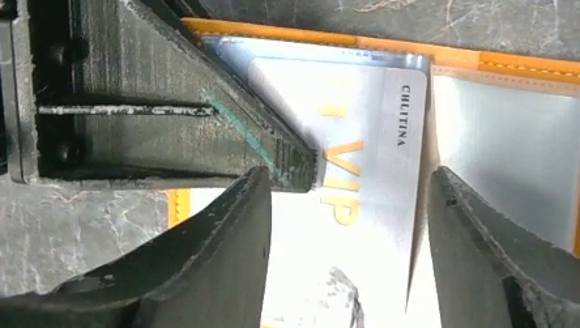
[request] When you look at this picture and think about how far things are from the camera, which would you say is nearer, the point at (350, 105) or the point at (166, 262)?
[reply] point at (166, 262)
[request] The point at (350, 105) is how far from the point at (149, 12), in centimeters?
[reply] 6.4
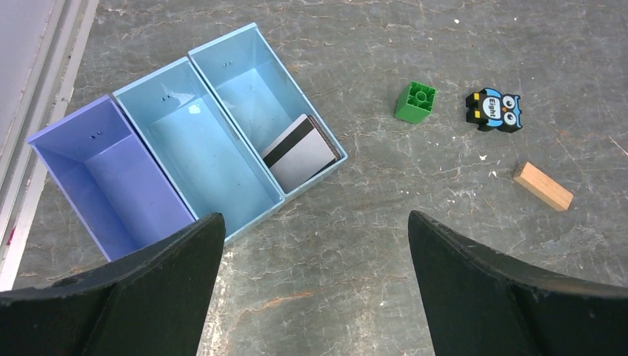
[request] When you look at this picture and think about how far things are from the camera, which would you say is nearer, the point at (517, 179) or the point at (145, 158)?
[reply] point at (145, 158)
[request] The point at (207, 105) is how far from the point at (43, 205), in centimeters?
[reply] 19.5
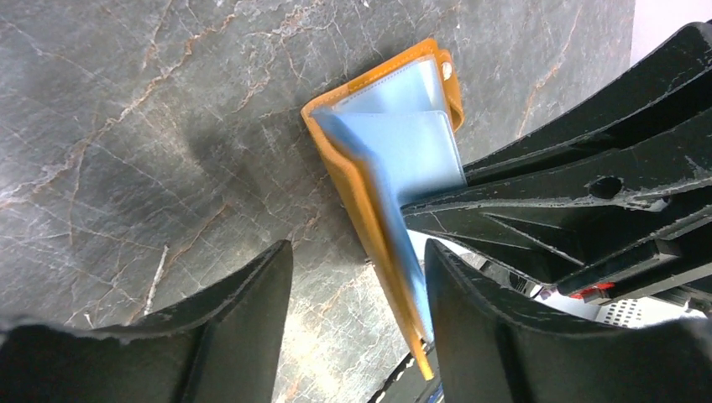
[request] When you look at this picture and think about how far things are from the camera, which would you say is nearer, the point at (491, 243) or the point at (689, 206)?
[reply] point at (689, 206)
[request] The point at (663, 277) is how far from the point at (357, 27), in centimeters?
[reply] 16.5
